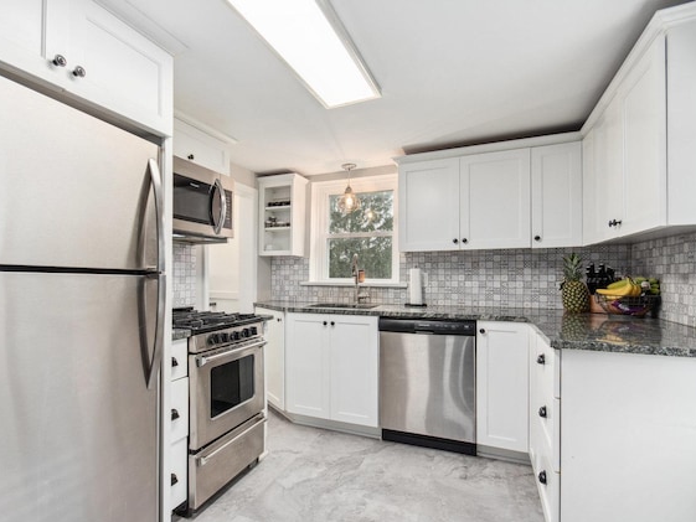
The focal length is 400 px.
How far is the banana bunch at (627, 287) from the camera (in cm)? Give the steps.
Edge pixels: (595, 290), (660, 285)
True size ≈ 38.2 cm
Size in pixels = √((660 − 595)² + (290 − 285)²) = 65 px
Distance from the camera = focal length × true size / size in pixels = 400 × 38.2 / 65 = 235.1 cm
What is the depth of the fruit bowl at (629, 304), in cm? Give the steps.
Edge pixels: (591, 304), (659, 306)
True size ≈ 39.7 cm
Size in pixels = √((659 − 591)² + (306 − 304)²) = 68 px
Distance from the camera = focal length × true size / size in pixels = 400 × 39.7 / 68 = 233.5 cm
